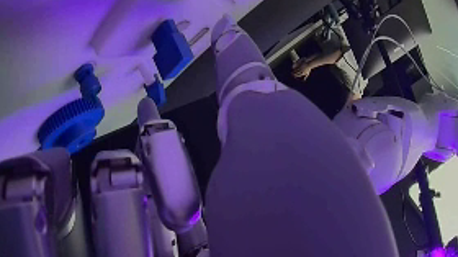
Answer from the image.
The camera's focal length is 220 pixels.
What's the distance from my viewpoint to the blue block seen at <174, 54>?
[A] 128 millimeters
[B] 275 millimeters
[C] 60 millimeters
[A] 128 millimeters
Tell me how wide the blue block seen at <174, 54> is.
22 millimeters
